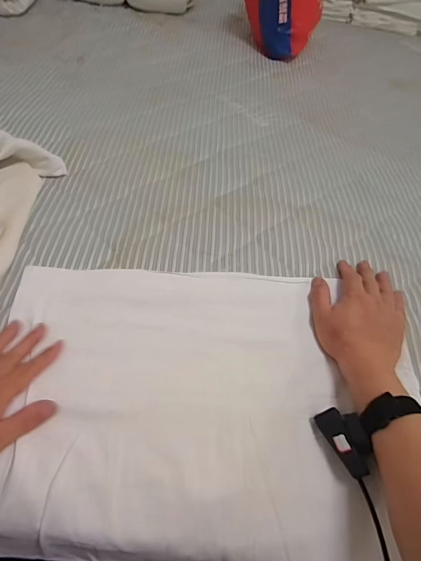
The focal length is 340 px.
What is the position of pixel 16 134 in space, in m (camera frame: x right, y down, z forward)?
(-0.410, -0.311, 0.658)

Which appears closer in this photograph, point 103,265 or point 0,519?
point 0,519

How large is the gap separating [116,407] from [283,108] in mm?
833

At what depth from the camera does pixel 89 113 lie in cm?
76.0

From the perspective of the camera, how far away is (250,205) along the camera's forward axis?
0.63 m

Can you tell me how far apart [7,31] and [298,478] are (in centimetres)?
127.9

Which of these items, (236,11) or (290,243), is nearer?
(290,243)

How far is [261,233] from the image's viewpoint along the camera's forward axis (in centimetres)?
59.7

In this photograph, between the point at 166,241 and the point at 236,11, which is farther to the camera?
the point at 236,11

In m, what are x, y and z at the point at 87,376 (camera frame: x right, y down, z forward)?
(-0.155, 0.118, 0.428)

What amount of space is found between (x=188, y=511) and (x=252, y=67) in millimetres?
1091

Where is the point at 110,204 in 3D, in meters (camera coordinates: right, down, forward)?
(-0.184, -0.142, 0.598)

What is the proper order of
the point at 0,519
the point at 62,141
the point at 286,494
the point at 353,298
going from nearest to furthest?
the point at 0,519 < the point at 286,494 < the point at 353,298 < the point at 62,141

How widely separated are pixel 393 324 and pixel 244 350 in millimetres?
218

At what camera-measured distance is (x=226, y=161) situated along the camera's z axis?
2.290ft

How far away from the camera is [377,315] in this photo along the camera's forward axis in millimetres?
503

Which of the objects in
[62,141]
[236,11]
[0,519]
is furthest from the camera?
[236,11]

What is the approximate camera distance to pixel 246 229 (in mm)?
599

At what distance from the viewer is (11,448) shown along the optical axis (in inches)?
14.63

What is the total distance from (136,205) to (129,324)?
241mm

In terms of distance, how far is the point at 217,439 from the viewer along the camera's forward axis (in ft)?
1.37

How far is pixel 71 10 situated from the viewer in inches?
39.83

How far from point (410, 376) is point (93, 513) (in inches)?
17.00
